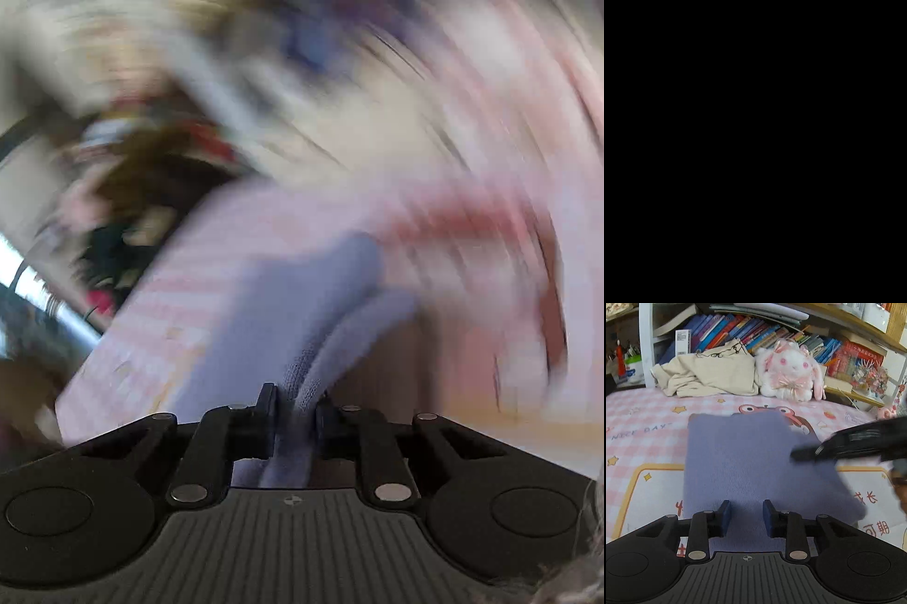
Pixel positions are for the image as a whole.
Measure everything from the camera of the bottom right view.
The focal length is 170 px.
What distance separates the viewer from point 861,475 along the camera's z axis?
0.970 ft

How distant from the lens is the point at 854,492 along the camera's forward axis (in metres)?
0.26

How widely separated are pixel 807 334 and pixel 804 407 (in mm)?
294

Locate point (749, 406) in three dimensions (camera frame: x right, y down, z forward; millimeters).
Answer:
(-16, -116, 419)

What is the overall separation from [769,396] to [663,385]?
0.31 meters

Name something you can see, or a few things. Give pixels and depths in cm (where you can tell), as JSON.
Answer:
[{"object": "crumpled beige garment", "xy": [710, 372], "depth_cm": 44.4}, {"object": "lavender knitted garment", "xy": [747, 460]}, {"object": "pink checked cover", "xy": [631, 432], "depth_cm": 29.6}]

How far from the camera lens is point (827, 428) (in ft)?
1.31

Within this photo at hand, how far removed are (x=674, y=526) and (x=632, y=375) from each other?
2.171 feet

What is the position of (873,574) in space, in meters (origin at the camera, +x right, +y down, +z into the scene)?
(0.043, 0.042, 0.040)

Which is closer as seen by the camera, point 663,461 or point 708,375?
point 663,461

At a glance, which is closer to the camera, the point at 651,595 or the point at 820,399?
the point at 651,595

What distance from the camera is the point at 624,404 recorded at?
1.254ft

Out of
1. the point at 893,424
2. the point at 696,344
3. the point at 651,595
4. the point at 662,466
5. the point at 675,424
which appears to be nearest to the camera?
the point at 651,595

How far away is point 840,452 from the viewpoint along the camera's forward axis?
13.2 centimetres

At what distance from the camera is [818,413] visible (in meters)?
0.46

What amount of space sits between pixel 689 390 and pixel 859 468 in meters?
0.46

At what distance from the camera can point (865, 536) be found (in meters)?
0.06

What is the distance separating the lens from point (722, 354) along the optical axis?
0.47 metres
